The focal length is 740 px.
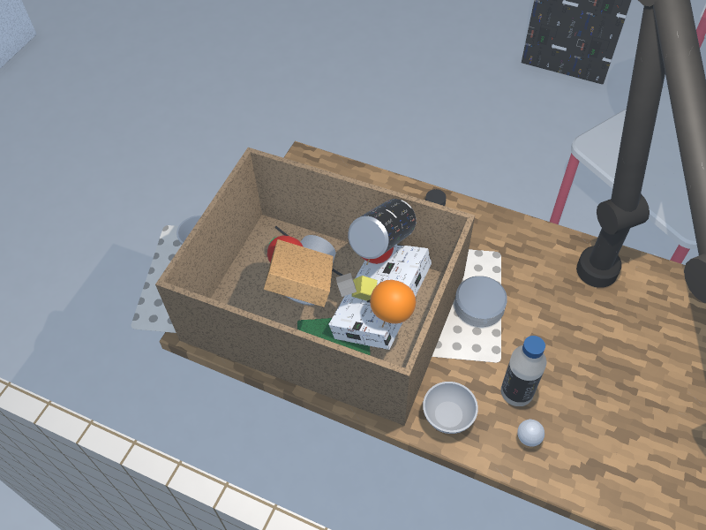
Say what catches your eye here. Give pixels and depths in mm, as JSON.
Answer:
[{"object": "box", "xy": [300, 273], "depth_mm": 1075}, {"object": "can", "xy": [480, 301], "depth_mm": 1224}, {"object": "bowl", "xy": [450, 407], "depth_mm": 1151}, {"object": "ball", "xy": [530, 433], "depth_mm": 1089}]

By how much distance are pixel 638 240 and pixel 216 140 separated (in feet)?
4.879

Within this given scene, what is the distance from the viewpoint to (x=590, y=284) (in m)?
1.273

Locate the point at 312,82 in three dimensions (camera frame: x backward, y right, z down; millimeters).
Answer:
(-2834, -154, -700)

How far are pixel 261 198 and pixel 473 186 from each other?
132.0 centimetres

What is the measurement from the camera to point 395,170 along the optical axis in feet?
8.425

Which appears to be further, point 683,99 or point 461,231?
point 461,231

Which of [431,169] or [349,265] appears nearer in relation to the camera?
[349,265]

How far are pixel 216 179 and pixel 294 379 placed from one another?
1.518m

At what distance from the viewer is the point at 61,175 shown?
2.585 meters

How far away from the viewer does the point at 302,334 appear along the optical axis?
1040 millimetres

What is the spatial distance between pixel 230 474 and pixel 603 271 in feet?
3.819

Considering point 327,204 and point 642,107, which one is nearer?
point 642,107

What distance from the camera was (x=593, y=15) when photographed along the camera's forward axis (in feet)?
8.496

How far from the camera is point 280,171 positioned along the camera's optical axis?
125.4 cm

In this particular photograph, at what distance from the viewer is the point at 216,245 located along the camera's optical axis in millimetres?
1232

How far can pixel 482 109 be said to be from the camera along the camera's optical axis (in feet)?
8.957

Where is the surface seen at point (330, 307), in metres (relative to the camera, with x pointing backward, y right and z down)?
(-1.260, -0.038, 0.073)
